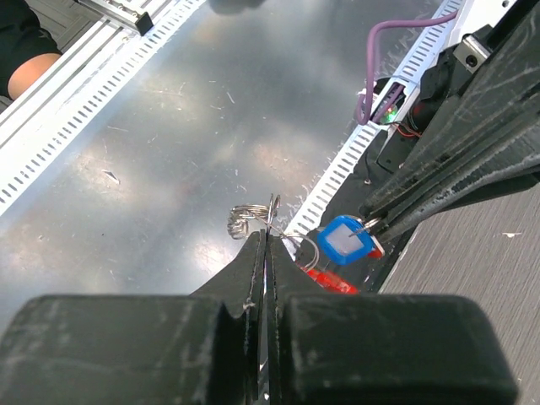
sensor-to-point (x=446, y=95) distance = 0.35 m.
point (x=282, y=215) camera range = 0.43 m.
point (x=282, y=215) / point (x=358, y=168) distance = 0.12 m.
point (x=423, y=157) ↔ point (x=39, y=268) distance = 0.48 m.
